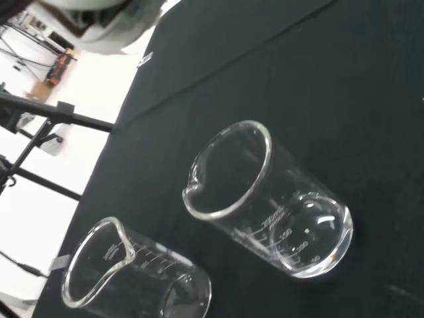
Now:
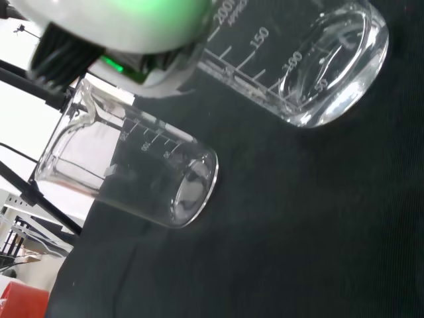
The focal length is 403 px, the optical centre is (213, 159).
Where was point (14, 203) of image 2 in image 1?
out of view
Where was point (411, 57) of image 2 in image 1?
[369, 246]
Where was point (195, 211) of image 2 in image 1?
out of view
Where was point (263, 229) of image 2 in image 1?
out of view
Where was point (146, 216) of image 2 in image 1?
out of view
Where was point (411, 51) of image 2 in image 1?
[368, 242]
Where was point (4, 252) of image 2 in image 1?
out of view
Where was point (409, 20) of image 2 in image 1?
[364, 217]
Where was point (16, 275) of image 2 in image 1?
out of view
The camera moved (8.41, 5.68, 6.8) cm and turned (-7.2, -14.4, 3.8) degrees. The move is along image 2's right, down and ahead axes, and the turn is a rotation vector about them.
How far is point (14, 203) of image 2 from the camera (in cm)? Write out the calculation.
In image 1: out of view, so can't triangulate
Depth by eye ≈ 215.3 cm
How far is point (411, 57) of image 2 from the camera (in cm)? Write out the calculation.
In image 1: (369, 246)
Lens distortion: small
Without the rotation = (369, 246) rotated by (7.2, 14.4, -3.8) degrees = (501, 187)
Parallax in y = 187 - 57 = 130 px
Pixels from centre = 187 - 159 = 28 px
Depth = (focal length × move down - pixels from centre × move ahead) / parallax = (403 × 5.68 - 28 × 6.8) / 130 = (2289.04 - 190.4) / 130 = 2098.64 / 130 = 16.1 cm
